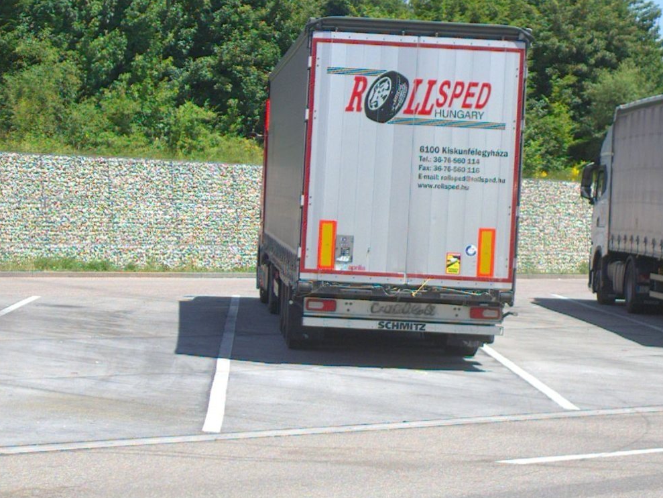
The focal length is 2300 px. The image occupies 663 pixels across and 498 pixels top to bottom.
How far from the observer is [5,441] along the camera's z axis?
697 inches

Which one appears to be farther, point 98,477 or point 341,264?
point 341,264

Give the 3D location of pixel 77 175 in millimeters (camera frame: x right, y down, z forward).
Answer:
(-5771, -1659, 52074)

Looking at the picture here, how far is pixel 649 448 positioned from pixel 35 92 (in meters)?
37.8

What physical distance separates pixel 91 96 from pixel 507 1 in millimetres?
18226

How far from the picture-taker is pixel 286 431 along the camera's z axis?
19.2 metres

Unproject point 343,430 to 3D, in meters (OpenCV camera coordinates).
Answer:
(0.10, 1.54, 19.64)

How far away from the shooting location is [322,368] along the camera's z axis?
85.2ft

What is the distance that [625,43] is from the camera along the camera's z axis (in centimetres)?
7139

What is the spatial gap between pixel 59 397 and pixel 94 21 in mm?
35940

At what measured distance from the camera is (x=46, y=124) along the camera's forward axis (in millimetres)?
53719

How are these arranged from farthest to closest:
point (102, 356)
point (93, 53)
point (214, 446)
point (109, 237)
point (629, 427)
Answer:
1. point (93, 53)
2. point (109, 237)
3. point (102, 356)
4. point (629, 427)
5. point (214, 446)

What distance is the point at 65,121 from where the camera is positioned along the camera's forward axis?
5297 centimetres

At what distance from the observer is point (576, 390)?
24.7 meters

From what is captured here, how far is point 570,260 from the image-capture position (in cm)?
6475

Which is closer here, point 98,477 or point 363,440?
point 98,477

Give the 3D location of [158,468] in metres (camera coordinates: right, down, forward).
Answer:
(-1.19, 1.49, 15.74)

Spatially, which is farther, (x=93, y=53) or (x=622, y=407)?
(x=93, y=53)

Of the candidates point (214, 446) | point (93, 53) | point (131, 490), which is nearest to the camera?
point (131, 490)

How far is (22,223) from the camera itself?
5062 centimetres

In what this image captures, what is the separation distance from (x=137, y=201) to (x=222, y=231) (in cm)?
282

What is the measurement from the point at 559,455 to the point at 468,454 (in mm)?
683

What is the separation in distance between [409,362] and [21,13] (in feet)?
98.9
